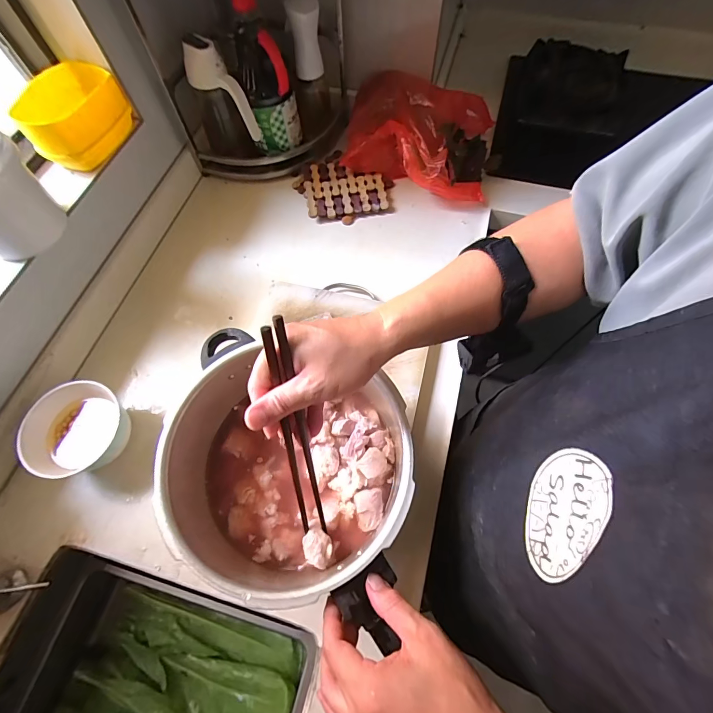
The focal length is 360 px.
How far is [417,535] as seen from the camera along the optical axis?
0.508m

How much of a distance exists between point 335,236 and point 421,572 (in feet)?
1.840

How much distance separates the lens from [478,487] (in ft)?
1.029

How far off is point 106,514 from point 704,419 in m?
0.619

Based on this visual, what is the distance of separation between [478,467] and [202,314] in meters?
0.506

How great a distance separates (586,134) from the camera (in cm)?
74.7

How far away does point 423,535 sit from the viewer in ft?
1.642

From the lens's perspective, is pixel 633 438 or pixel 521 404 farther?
pixel 521 404

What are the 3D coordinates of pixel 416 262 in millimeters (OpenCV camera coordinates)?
(114, -178, 691)

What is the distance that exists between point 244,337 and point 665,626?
37.9 centimetres

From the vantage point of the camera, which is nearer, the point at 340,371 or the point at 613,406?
the point at 613,406

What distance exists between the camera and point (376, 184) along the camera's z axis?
706mm

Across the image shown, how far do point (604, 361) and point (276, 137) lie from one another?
67.3 cm

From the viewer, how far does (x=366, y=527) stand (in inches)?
15.45

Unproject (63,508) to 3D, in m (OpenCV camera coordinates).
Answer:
(-0.397, 0.206, 0.493)

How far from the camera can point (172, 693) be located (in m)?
0.511

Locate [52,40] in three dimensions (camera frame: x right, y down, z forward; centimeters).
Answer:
(-44.1, -45.9, 52.8)

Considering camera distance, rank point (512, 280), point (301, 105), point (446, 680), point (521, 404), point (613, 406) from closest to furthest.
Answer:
1. point (613, 406)
2. point (446, 680)
3. point (512, 280)
4. point (521, 404)
5. point (301, 105)

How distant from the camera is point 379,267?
0.689 m

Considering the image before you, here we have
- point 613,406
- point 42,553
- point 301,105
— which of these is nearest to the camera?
point 613,406

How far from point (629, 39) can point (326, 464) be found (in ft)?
3.798

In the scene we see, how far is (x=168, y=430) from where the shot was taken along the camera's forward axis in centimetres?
34.9

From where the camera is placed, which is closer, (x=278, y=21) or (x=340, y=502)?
(x=340, y=502)
